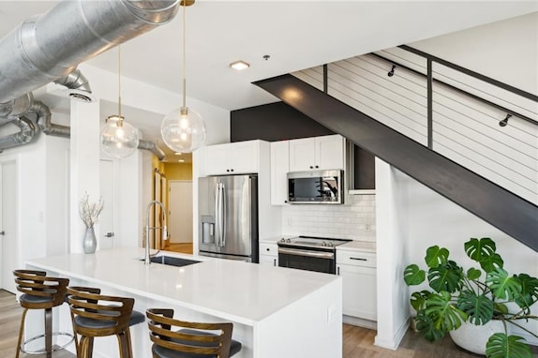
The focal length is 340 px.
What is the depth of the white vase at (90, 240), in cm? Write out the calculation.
Edge pixels: (89, 226), (89, 254)
Actual size ≈ 28.2 cm
Apparent size = 254 - 226 = 28 px
Depth = focal length * actual size / apparent size = 340 * 28.2 / 28 = 342.4 cm
